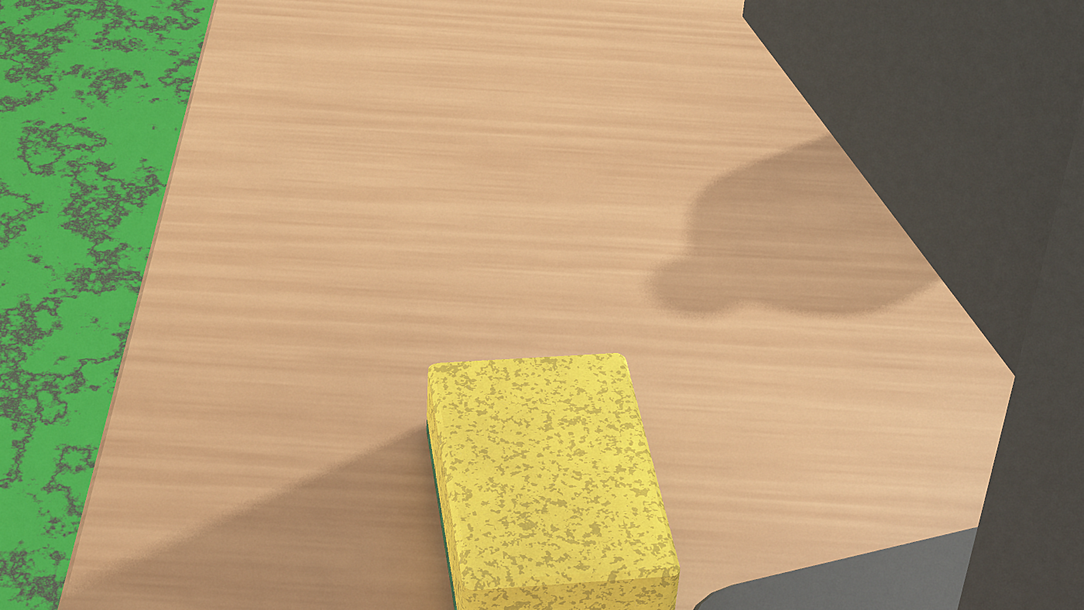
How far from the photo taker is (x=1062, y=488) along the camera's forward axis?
61.1cm

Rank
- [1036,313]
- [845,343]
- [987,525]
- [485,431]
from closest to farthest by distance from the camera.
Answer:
[1036,313] < [987,525] < [485,431] < [845,343]

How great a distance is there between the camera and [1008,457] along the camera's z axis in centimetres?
63.6

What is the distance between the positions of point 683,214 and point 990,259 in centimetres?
27.2

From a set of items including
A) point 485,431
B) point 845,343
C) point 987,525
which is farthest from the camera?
point 845,343

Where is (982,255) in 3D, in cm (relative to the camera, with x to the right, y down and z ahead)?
(13.0, -1.5, 68.4)

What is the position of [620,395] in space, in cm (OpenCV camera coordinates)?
(2.7, 3.2, 80.8)

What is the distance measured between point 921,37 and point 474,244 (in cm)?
26.9

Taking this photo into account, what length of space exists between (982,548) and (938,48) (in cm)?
14.7

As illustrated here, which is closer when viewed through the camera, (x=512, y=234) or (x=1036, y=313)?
(x=1036, y=313)

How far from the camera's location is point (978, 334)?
89.3cm

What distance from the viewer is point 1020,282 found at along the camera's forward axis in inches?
26.23

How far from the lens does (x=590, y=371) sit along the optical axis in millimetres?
816

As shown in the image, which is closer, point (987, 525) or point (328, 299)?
point (987, 525)

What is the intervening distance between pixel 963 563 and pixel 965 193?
0.156 meters

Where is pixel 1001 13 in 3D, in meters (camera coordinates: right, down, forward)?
(0.128, -0.081, 0.648)

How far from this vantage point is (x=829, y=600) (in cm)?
76.9

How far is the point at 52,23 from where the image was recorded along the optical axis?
2548 millimetres

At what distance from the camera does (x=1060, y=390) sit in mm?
602

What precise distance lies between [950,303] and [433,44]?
0.264 m

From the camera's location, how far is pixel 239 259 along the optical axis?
35.58 inches

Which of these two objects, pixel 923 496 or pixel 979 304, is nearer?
pixel 979 304

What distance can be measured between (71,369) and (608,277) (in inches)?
51.04
